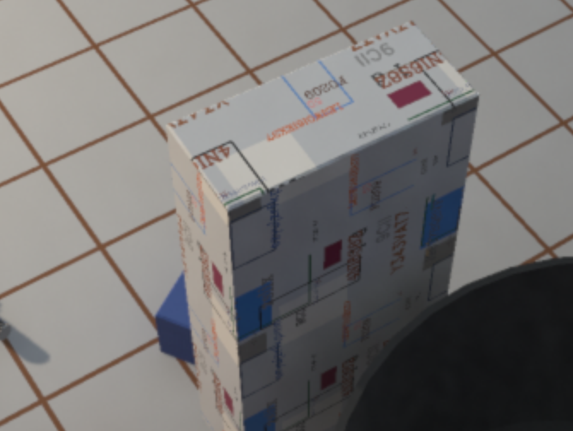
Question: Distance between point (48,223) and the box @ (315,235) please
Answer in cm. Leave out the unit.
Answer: 22.5

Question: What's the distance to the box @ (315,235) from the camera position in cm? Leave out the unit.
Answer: 41.8

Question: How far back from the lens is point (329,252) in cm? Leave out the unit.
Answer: 43.0

